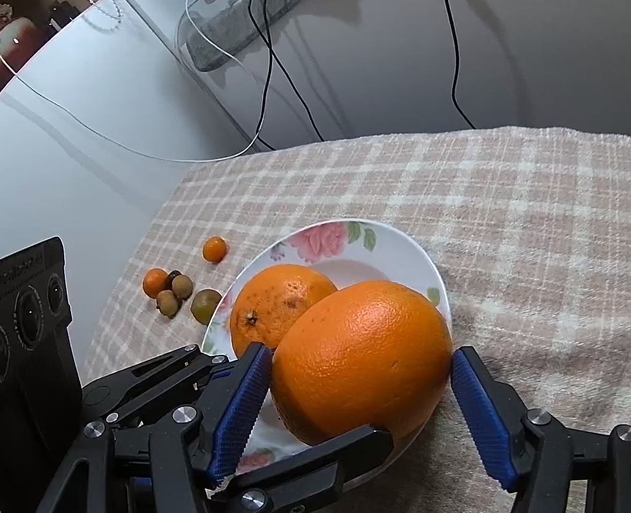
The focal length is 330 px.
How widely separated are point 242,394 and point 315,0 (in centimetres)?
44.4

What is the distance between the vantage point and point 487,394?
3.14 inches

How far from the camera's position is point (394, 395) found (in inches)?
3.99

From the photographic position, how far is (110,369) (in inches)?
14.70

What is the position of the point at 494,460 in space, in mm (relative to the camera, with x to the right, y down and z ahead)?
(45, 53, 64)

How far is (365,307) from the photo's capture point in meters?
0.114

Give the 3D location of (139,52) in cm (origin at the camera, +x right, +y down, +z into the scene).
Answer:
(-34.0, -37.4, 46.1)

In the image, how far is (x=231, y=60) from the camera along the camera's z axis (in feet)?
1.610

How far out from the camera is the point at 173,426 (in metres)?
0.071

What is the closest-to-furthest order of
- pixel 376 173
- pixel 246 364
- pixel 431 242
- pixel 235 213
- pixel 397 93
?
1. pixel 246 364
2. pixel 431 242
3. pixel 376 173
4. pixel 235 213
5. pixel 397 93

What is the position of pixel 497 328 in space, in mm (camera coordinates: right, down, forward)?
(99, 40, 159)

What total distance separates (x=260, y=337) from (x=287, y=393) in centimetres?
6.3

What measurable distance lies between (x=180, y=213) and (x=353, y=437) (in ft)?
1.548

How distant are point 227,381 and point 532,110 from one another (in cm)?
44.1

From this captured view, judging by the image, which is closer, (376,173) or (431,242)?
(431,242)

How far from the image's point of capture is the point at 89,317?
0.468 metres

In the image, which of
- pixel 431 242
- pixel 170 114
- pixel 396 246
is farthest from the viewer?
pixel 170 114

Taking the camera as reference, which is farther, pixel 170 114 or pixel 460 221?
pixel 170 114

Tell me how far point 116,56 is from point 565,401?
72.3cm

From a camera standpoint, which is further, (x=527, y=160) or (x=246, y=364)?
(x=527, y=160)

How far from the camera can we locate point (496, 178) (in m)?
0.213

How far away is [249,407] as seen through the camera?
9.4 centimetres

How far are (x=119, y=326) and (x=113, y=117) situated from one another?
1.145 ft
